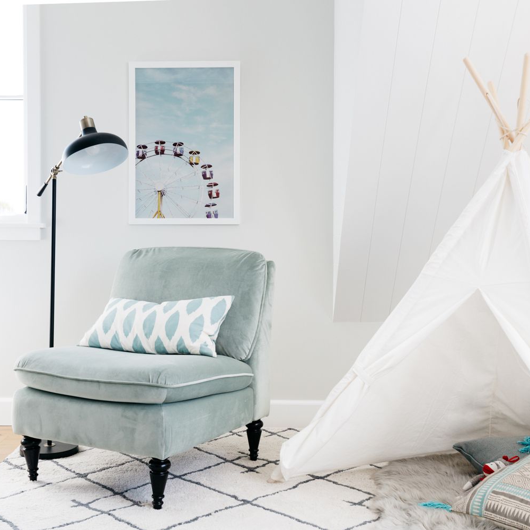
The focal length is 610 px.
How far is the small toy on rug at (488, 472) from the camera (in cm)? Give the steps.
Edges: (463, 488), (518, 455)
Real size: about 20.5 cm
Size in pixels = sqrt((518 - 463)^2 + (488 - 455)^2) = 64 px
Distance = focal length * real size / size in pixels = 610 * 20.5 / 64 = 195.4 cm
